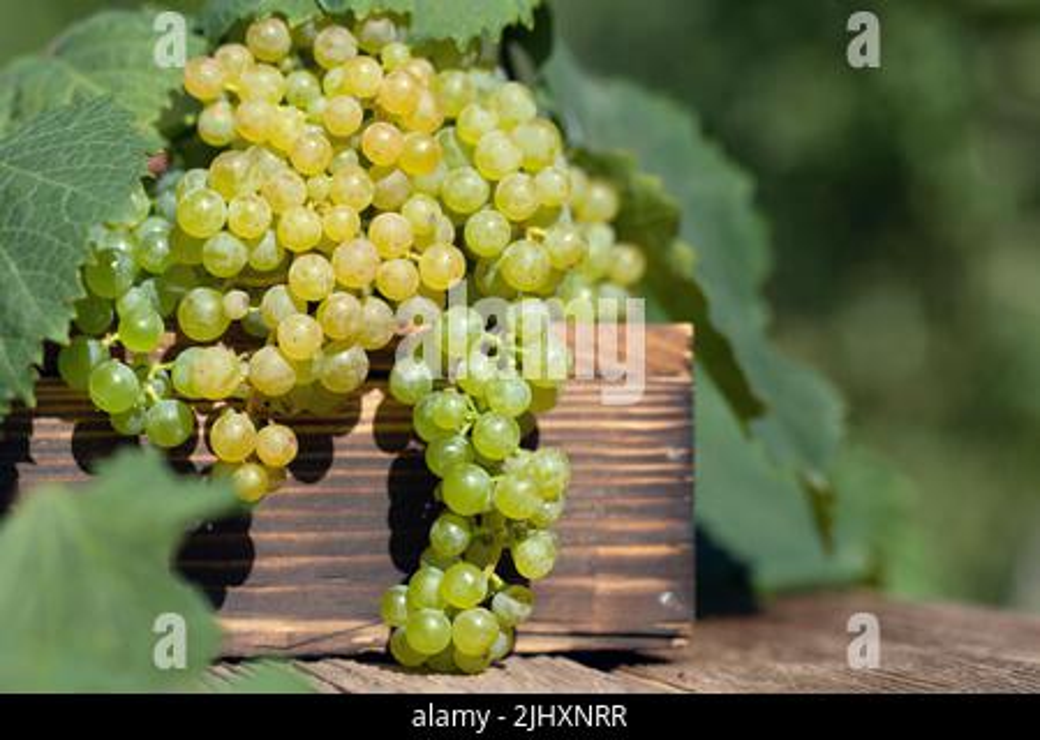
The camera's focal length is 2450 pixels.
> Width across the bunch of green grapes @ (352, 276), please. A rough figure will do. Answer in a sentence.
For the bunch of green grapes @ (352, 276), the width is 6 in.
> what is distance of the green vine leaf @ (715, 262) to the camera
A rough figure will do. Answer in a sentence.
From where the picture was taken, the green vine leaf @ (715, 262) is about 34 in away.
> how far is the bunch of green grapes @ (352, 276) from the green vine leaf @ (715, 262) in real life
A rough figure will do. Answer in a sentence.
The Euclidean distance from the green vine leaf @ (715, 262) to the bunch of green grapes @ (352, 276) measures 10 in.
